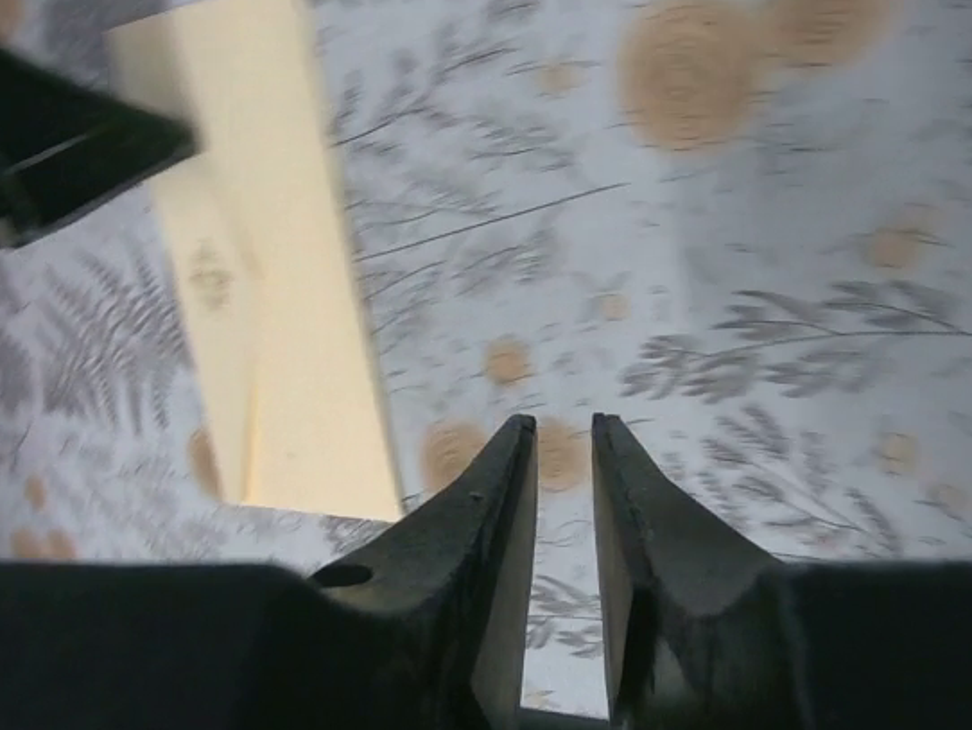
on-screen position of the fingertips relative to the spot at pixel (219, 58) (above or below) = below
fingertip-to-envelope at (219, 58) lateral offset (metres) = 0.138 to the left
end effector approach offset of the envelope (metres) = 0.201
